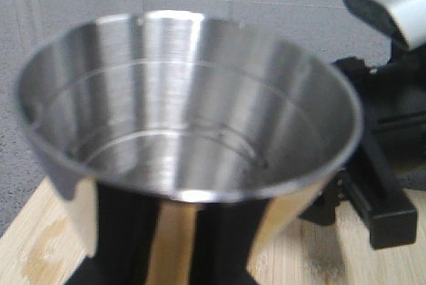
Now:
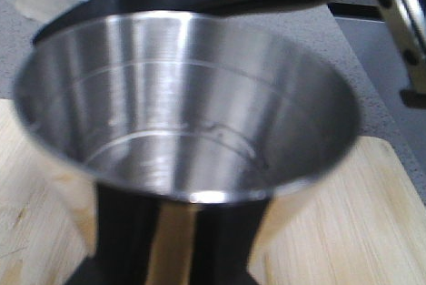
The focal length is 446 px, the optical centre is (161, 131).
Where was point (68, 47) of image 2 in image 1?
moved
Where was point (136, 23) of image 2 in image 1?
moved
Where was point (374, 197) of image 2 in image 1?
out of view
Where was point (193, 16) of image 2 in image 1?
moved
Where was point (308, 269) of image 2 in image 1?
out of view
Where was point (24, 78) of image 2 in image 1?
on the gripper
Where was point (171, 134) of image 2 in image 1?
moved
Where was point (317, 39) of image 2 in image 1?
hidden
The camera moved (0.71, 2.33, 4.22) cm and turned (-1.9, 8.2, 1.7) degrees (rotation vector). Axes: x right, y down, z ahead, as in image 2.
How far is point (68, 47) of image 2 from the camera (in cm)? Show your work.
In image 1: it moved, so can't triangulate
Depth by eye: about 7.3 cm
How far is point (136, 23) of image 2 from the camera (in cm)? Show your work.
In image 1: it moved, so can't triangulate
Depth by eye: about 7.9 cm
